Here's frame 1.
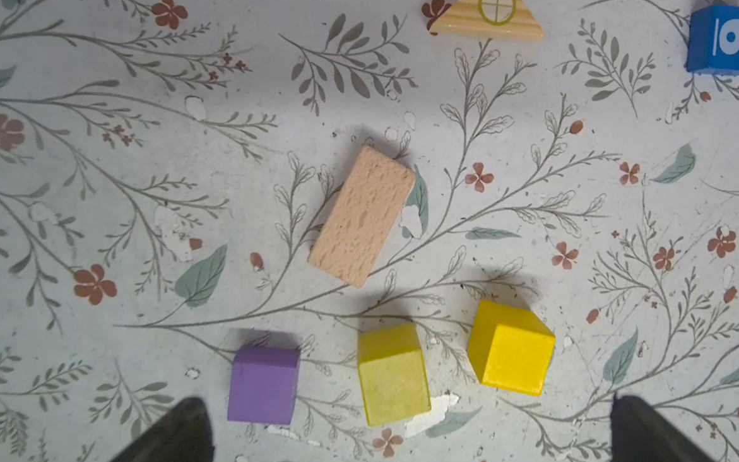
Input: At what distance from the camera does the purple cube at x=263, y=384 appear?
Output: 22.0 centimetres
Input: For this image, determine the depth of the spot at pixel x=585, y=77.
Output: 20.7 centimetres
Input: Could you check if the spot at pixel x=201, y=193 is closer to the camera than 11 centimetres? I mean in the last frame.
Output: No
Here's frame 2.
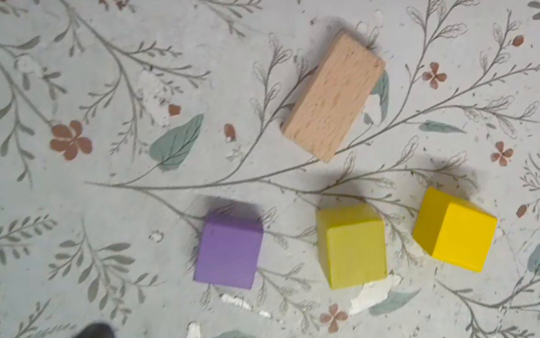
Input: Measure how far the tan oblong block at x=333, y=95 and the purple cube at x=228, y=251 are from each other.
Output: 9.0 centimetres
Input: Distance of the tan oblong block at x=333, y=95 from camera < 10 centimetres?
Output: No
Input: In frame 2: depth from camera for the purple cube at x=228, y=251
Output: 25.2 centimetres
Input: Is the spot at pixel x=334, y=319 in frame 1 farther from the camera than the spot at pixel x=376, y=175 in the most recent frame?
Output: No
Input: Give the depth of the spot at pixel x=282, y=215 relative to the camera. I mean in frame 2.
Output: 26.6 centimetres
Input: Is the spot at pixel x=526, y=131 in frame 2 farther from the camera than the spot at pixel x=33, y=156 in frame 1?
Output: Yes
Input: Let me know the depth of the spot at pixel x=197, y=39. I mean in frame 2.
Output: 24.6 centimetres
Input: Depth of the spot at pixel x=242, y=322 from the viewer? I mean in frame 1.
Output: 23.1 centimetres
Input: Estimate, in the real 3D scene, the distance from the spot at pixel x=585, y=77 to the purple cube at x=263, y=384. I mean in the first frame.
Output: 21.7 centimetres
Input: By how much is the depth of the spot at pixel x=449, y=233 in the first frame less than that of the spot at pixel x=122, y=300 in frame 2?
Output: 4.6 centimetres
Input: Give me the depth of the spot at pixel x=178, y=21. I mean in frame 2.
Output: 24.4 centimetres
